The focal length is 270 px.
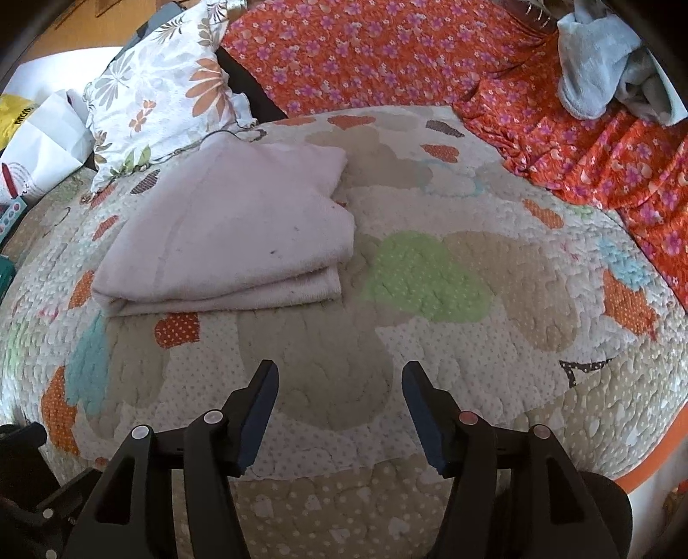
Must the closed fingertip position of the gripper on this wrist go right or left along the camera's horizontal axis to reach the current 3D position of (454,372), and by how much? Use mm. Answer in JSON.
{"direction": "right", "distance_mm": 64}

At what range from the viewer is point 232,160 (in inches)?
9.43

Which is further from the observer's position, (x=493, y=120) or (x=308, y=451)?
(x=493, y=120)

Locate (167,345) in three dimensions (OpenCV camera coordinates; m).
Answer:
(-0.120, 0.034, 0.153)

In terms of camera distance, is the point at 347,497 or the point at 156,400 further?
the point at 156,400

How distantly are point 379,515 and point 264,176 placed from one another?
259 mm

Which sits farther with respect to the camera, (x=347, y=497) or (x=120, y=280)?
(x=120, y=280)

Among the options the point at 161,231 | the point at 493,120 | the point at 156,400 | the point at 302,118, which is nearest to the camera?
the point at 156,400

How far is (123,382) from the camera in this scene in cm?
13.5

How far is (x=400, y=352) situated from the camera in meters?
0.15

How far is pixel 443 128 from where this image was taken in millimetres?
380

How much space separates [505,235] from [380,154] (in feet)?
0.65

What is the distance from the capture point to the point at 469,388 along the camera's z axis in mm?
130

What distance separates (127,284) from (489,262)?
276 mm

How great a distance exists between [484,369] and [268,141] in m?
0.43

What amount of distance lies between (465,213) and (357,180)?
121mm

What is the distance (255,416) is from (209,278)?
10.2cm

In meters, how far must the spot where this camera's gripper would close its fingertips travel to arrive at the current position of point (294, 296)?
0.06

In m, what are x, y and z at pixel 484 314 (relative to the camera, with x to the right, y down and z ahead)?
(0.096, 0.012, 0.158)

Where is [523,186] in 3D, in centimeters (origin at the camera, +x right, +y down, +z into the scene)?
(24.7, -14.7, 27.1)

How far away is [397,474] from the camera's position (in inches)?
4.35

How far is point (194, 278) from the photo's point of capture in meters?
0.15

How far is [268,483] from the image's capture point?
0.11 metres

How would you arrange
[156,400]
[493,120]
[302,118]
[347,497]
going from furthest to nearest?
1. [302,118]
2. [493,120]
3. [156,400]
4. [347,497]

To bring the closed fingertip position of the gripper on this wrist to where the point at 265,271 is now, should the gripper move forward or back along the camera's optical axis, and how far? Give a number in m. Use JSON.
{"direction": "forward", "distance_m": 0.024}

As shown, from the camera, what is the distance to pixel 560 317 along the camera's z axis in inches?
5.83

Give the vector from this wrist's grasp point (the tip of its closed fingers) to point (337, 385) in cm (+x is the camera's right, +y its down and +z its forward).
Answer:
(-0.3, 1.2, 0.9)
